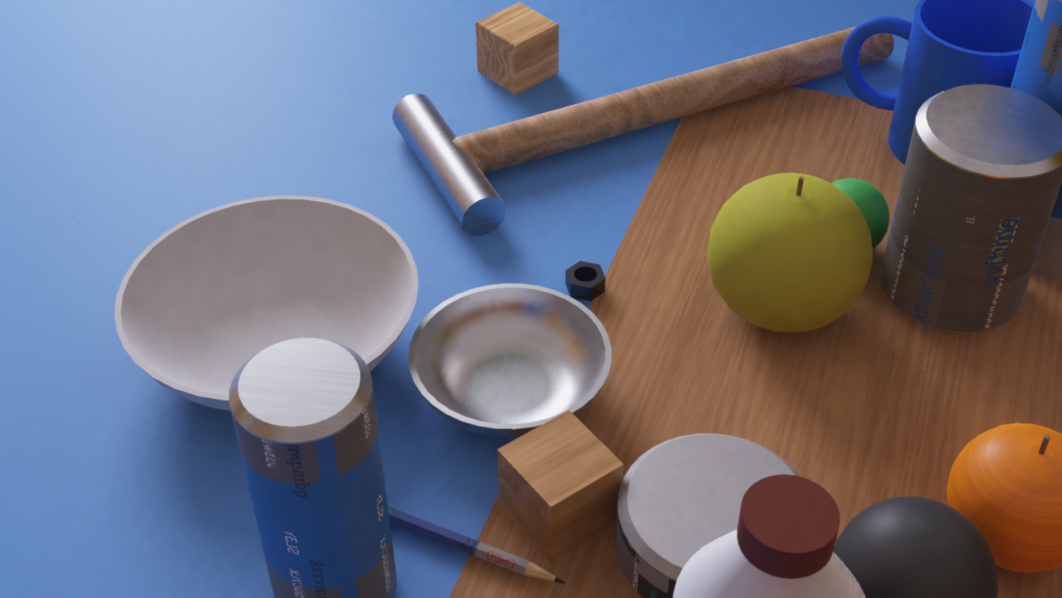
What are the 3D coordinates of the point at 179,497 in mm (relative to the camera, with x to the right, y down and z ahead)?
(-164, 93, 636)

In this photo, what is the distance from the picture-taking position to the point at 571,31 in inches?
36.42

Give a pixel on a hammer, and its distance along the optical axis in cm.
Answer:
(601, 120), 81.7 cm

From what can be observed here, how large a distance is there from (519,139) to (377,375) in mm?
185

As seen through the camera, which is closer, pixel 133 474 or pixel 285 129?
pixel 133 474

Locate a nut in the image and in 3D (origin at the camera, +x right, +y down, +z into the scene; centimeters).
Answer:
[585,274], at (2.9, -1.3, 73.9)

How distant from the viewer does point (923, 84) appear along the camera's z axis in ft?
2.544

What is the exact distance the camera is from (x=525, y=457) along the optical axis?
600 mm

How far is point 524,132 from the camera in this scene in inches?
31.58

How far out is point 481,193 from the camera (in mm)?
757

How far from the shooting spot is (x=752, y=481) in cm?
59.5

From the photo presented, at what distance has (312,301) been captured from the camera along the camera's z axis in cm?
72.6

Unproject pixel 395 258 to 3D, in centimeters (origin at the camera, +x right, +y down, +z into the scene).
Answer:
(-7.0, -2.1, 70.7)

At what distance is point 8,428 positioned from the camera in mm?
668

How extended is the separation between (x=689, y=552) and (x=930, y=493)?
0.138m

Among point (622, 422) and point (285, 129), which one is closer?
point (622, 422)

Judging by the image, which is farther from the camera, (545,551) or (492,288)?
(492,288)

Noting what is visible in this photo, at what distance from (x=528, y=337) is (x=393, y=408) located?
79 millimetres

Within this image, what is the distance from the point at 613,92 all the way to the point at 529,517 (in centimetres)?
35.6
